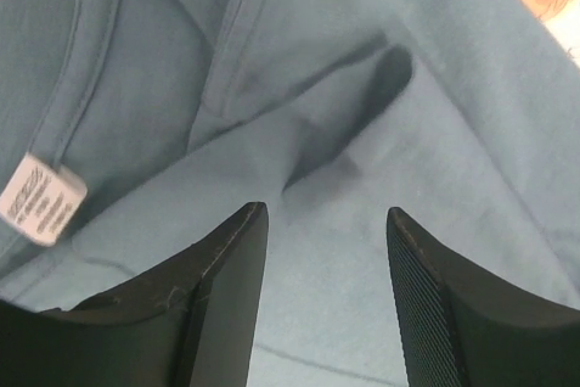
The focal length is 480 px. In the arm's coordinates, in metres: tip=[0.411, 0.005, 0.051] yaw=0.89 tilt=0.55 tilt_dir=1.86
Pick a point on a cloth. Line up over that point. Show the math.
Cloth: at (321, 56)
Going straight down, the gripper lands at: (300, 180)
Offset right in the picture ≈ 0.011 m
Offset up in the picture ≈ 0.042 m
Picture right, in the arm's axes = (cos(yaw), sin(yaw)) = (cos(0.89), sin(0.89)) = (0.629, 0.777)
Picture up, in the arm's axes = (-sin(yaw), cos(yaw)) = (-0.777, 0.629)
Move = offset right · picture right + offset up · picture up = 0.011 · (0.629, 0.777) + 0.042 · (-0.777, 0.629) = (-0.026, 0.035) m
New position = tip + move = (0.411, 0.005) + (-0.026, 0.035) = (0.385, 0.040) m
Distance to move = √((-0.026)² + 0.035²) = 0.044 m
Lined up already (within 0.02 m)? 0.044 ≥ 0.02, so no
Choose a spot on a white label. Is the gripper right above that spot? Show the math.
White label: at (40, 200)
Going straight down, the gripper lands at: (300, 180)
Offset right in the picture ≈ -0.082 m
Offset up in the picture ≈ 0.009 m (measured in the arm's xy plane; from this camera angle, the point appears below the landing spot)
Picture right, in the arm's axes = (cos(yaw), sin(yaw)) = (cos(0.89), sin(0.89)) = (0.629, 0.777)
Picture up, in the arm's axes = (-sin(yaw), cos(yaw)) = (-0.777, 0.629)
Move = offset right · picture right + offset up · picture up = -0.082 · (0.629, 0.777) + 0.009 · (-0.777, 0.629) = (-0.059, -0.058) m
New position = tip + move = (0.411, 0.005) + (-0.059, -0.058) = (0.352, -0.053) m
Distance to move = √((-0.059)² + (-0.058)²) = 0.083 m
Lined up (within 0.02 m)? 0.083 ≥ 0.02, so no
